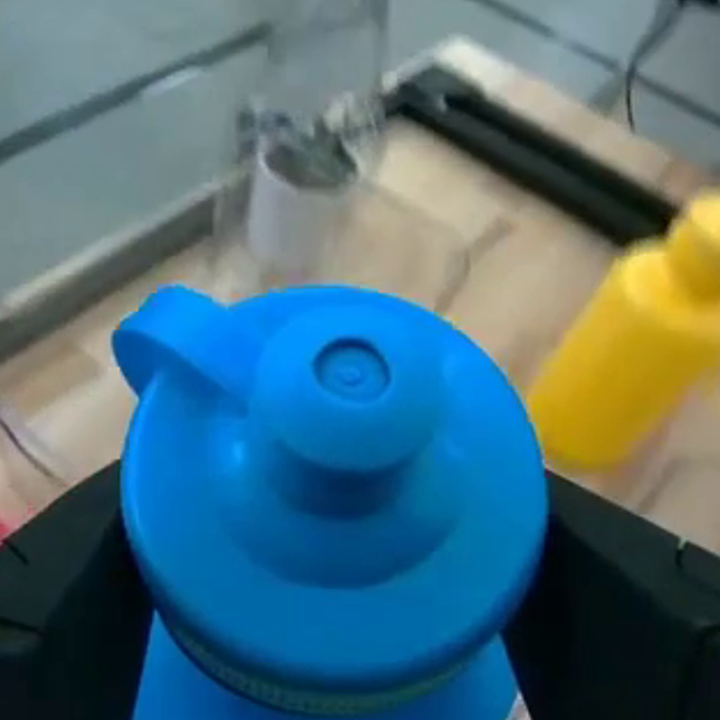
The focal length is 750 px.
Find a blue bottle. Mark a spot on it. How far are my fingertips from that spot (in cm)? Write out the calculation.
Where the fingertips would meet: at (324, 477), depth ≈ 11.0 cm
Blue bottle: at (333, 485), depth ≈ 6.7 cm
Ahead = object depth - fingertip depth = 6.7 - 11.0 = -4.3 cm
Right of the fingertips ≈ -0.3 cm
Down from the fingertips ≈ -0.7 cm
Straight-line distance = sqrt(ahead^2 + right^2 + down^2) = sqrt((-4.3)^2 + (-0.3)^2 + (-0.7)^2) = 4.4 cm
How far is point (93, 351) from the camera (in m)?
0.475
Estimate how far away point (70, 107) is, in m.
2.075
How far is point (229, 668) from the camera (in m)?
0.072
